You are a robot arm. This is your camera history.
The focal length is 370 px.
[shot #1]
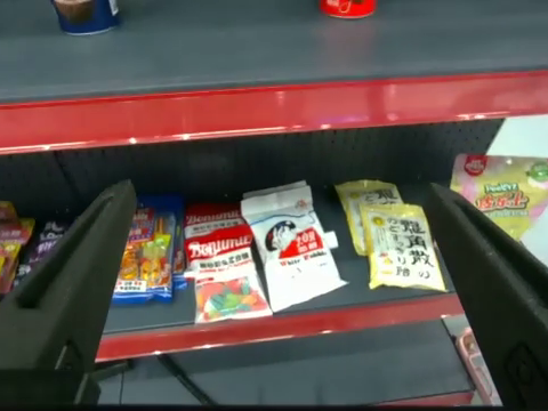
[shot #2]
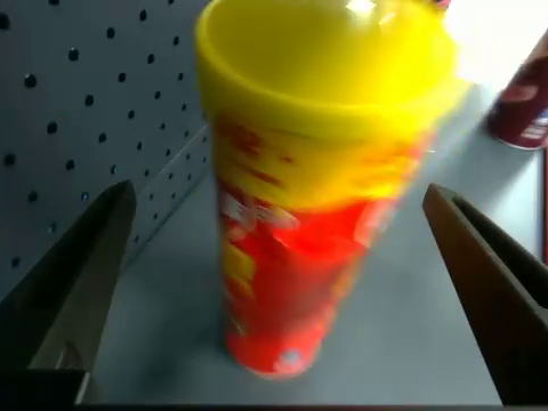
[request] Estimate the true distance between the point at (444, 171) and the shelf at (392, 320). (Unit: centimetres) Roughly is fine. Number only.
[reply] 17
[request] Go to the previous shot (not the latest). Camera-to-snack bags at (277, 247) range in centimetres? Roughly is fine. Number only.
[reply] 66
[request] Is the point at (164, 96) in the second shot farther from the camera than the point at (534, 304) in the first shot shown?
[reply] Yep
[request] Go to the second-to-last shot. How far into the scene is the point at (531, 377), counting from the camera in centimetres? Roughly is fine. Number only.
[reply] 8
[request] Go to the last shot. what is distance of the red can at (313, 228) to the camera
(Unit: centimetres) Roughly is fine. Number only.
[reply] 12
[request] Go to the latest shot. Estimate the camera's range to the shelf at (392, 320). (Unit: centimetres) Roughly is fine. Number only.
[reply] 26
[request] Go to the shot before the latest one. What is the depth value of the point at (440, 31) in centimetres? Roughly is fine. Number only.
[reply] 41
